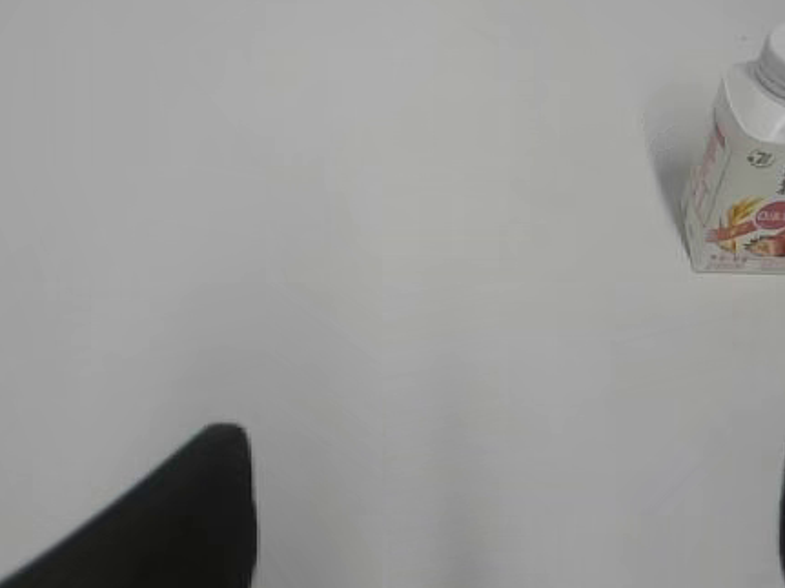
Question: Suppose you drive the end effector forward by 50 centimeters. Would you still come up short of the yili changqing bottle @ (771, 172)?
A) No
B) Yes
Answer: A)

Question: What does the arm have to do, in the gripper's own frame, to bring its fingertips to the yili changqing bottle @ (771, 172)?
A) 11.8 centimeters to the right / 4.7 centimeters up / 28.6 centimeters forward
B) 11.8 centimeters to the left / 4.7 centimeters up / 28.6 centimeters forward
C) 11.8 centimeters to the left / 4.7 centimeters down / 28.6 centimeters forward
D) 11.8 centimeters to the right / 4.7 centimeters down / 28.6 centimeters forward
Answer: D)

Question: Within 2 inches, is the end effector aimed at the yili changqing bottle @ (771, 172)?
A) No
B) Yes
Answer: A)

